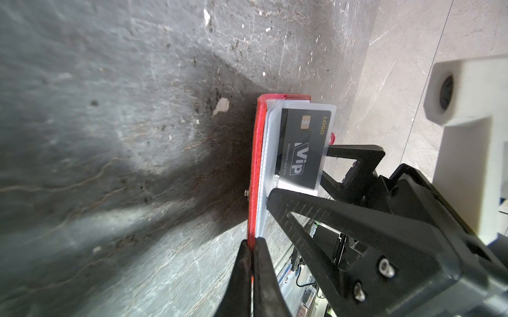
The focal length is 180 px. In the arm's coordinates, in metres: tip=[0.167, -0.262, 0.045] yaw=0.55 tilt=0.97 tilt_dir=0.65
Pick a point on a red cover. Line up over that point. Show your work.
Red cover: at (258, 139)
Where the gripper would land: (205, 223)
Offset right in the picture ~ 0.015 m
Offset up in the picture ~ 0.054 m
Picture right, in the arm's axes = (cos(yaw), sin(yaw)) = (cos(0.55), sin(0.55)) = (0.853, 0.523)
Picture up, in the arm's axes = (-sin(yaw), cos(yaw)) = (-0.523, 0.853)
Move = offset right * picture right + offset up * picture up = 0.015 * (0.853, 0.523) + 0.054 * (-0.523, 0.853) = (-0.015, 0.054) m
New position = tip + move = (0.167, -0.262) + (-0.015, 0.054) = (0.152, -0.208) m
Distance to move = sqrt((-0.015)**2 + 0.054**2) = 0.056 m
Already lined up (within 0.02 m)? 0.056 >= 0.02, so no
